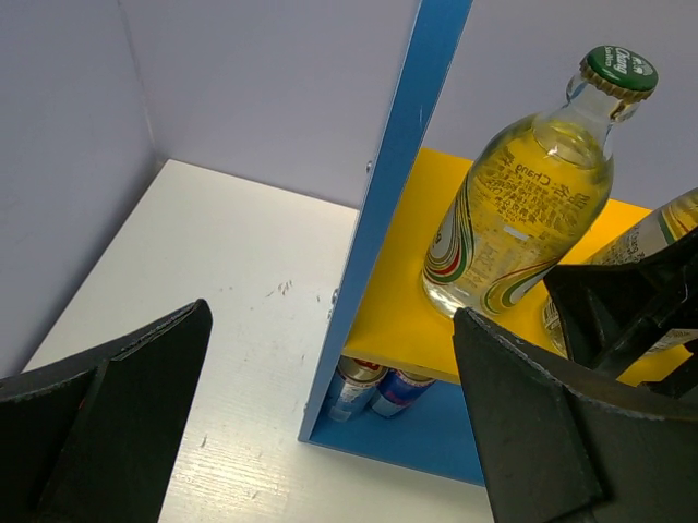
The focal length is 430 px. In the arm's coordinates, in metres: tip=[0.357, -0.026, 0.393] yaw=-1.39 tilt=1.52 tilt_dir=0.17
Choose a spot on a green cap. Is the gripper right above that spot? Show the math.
Green cap: at (614, 70)
Going straight down, the gripper lands at: (276, 489)
Gap right in the picture ≈ 0.092 m
Gap up in the picture ≈ 0.076 m
Picture right, in the arm's axes = (cos(yaw), sin(yaw)) = (cos(-1.39), sin(-1.39)) = (0.180, -0.984)
Picture up, in the arm's axes = (-sin(yaw), cos(yaw)) = (0.984, 0.180)
Move = gap right × picture right + gap up × picture up = 0.092 × (0.180, -0.984) + 0.076 × (0.984, 0.180) = (0.091, -0.077) m
Target = tip + move = (0.357, -0.026) + (0.091, -0.077) = (0.448, -0.103) m
Length of the move = √(0.091² + (-0.077)²) = 0.119 m
Lined up (within 0.02 m)? 0.119 ≥ 0.02, so no
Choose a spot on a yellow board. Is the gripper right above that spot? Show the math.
Yellow board: at (398, 332)
Going straight down, the gripper lands at: (276, 489)
Gap right in the picture ≈ 0.057 m
Gap up in the picture ≈ 0.052 m
Picture right, in the arm's axes = (cos(yaw), sin(yaw)) = (cos(-1.39), sin(-1.39)) = (0.180, -0.984)
Picture up, in the arm's axes = (-sin(yaw), cos(yaw)) = (0.984, 0.180)
Move = gap right × picture right + gap up × picture up = 0.057 × (0.180, -0.984) + 0.052 × (0.984, 0.180) = (0.061, -0.047) m
Target = tip + move = (0.357, -0.026) + (0.061, -0.047) = (0.418, -0.073) m
Length of the move = √(0.061² + (-0.047)²) = 0.077 m
Lined up (within 0.02 m)? 0.077 ≥ 0.02, so no
